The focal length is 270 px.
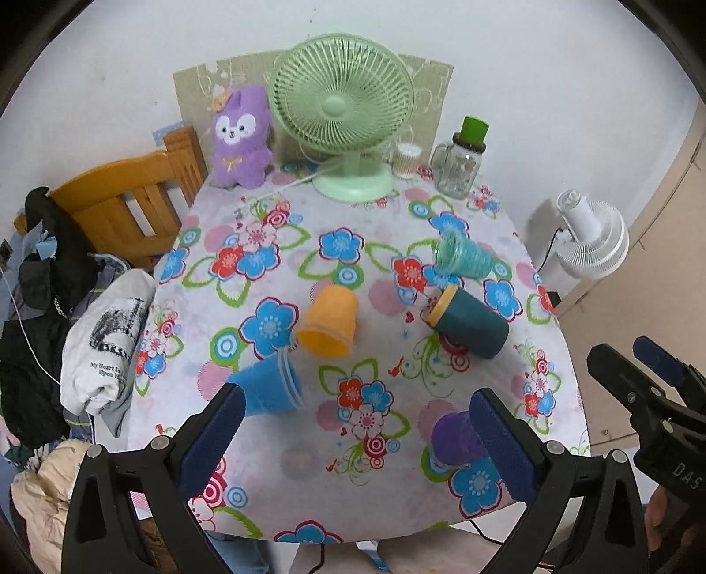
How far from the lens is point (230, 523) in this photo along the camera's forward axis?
0.726 ft

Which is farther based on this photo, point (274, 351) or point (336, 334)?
point (274, 351)

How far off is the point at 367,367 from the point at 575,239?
77.0 centimetres

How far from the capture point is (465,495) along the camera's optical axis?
0.259 m

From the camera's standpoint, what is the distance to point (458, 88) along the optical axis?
1.390ft

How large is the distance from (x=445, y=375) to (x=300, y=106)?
434mm

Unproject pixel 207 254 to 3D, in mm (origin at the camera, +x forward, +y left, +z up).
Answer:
(417, 258, 91)

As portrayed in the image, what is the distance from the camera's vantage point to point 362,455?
0.936 ft

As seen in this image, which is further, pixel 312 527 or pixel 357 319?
pixel 357 319

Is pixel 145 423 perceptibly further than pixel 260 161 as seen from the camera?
No

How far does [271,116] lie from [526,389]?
67.7 cm

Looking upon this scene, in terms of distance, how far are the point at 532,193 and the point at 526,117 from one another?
0.927 feet

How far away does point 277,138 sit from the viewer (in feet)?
1.708

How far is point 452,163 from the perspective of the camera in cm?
47.8

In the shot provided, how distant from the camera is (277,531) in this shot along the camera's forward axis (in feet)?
0.741

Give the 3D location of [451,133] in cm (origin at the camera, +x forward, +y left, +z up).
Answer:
(53.2, -23.5, 42.5)

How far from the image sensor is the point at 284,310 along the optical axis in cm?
37.6

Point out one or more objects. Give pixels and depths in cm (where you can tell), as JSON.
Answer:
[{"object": "dark teal tumbler", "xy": [467, 327], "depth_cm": 33.1}, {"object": "green desk fan", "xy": [344, 111], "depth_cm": 30.6}, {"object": "wooden chair", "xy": [109, 219]}, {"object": "orange cup", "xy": [329, 327], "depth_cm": 28.7}, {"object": "purple plush toy", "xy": [241, 137], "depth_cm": 42.3}, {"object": "small container", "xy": [405, 161], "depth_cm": 52.9}]
